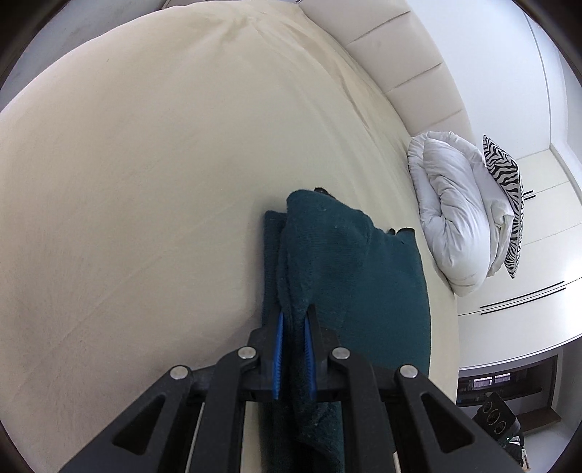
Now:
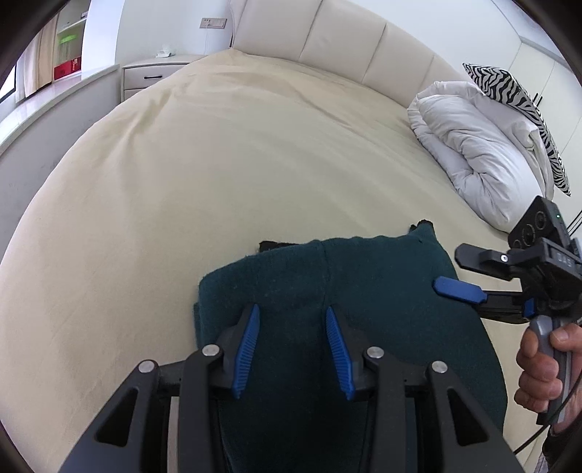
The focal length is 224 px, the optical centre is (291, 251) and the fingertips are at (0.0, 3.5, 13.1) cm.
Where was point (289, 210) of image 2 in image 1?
[331, 178]
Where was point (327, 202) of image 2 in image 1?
[351, 185]
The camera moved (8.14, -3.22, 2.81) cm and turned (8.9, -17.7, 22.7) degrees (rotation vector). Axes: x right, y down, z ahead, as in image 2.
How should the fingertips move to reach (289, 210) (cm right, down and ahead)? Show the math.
Match in image 1: (331, 178)
Lens distortion: small
With the camera's turn undone = (331, 178) rotated by (-8.9, 17.7, -22.7) degrees = (376, 186)
Shift in x = 376 - 289 = 87 px
Pixels from centre = 376 - 291 = 85 px
Depth = (focal length * move right - pixels from centre * move ahead) / shift = (224 * 8.14 - 85 * 2.81) / 87 = (1823.36 - 238.85) / 87 = 1584.51 / 87 = 18.2 cm
Right of the camera = (x - centre x) * depth / focal length = (289 - 291) * 18.2 / 224 = -0.2 cm
Down from the camera = (y - centre y) * depth / focal length = (210 - 251) * 18.2 / 224 = -3.3 cm
From the fingertips = (right, down, depth) - fingertips = (-0.2, -3.3, 18.2) - (0.0, 3.5, 13.1) = (-0.2, -6.8, 5.1) cm
Between the fingers? no
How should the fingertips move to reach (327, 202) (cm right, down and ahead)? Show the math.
Match in image 1: (351, 185)
Lens distortion: small
With the camera's turn undone = (351, 185) rotated by (-8.9, 17.7, -22.7) degrees = (400, 182)
Shift in x = 400 - 327 = 73 px
Pixels from centre = 400 - 291 = 109 px
Depth = (focal length * move right - pixels from centre * move ahead) / shift = (224 * 8.14 - 109 * 2.81) / 73 = (1823.36 - 306.29) / 73 = 1517.07 / 73 = 20.8 cm
Right of the camera: about 3.5 cm
Down from the camera: about -4.6 cm
From the fingertips = (right, down, depth) - fingertips = (3.5, -4.6, 20.8) - (0.0, 3.5, 13.1) = (3.5, -8.1, 7.7) cm
Between the fingers? no
